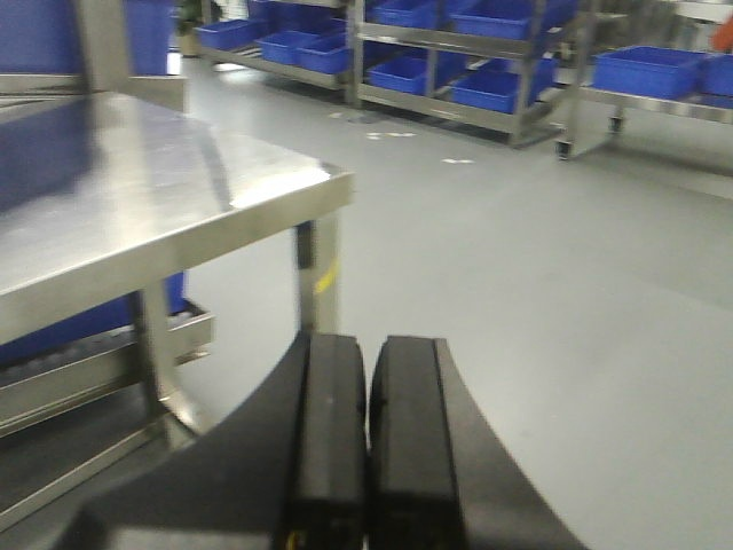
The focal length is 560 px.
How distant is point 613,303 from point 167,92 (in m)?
1.42

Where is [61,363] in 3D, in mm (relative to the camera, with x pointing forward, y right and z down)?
(1133, -579, 227)

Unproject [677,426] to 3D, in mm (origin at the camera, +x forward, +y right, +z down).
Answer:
(1327, 750, 411)

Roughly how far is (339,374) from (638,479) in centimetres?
133.0

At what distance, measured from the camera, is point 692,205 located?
94.50 inches

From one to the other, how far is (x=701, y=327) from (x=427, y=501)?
188.4cm

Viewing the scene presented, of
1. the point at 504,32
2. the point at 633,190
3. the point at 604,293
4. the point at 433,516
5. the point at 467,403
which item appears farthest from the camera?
the point at 504,32

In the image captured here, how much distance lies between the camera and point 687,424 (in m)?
1.33

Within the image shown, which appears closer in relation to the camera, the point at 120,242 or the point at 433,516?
the point at 433,516

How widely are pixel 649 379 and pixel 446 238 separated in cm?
88.3

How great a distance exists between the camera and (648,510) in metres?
1.13

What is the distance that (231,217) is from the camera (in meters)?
0.53

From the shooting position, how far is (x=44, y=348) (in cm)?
117.5

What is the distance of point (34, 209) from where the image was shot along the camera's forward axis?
535 mm

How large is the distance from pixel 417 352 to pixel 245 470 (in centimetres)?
4.4

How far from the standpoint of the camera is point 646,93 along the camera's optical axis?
2613mm

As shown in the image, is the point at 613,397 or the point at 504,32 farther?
the point at 504,32

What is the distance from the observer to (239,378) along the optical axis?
1.47 meters

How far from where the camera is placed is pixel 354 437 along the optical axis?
8.6 centimetres

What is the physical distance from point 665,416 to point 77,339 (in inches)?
53.02

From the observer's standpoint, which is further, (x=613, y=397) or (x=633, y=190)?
(x=633, y=190)

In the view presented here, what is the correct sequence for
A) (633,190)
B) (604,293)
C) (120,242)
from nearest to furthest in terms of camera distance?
(120,242), (604,293), (633,190)

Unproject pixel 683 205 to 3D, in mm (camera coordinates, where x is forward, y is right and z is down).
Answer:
(2401, 1381, -184)
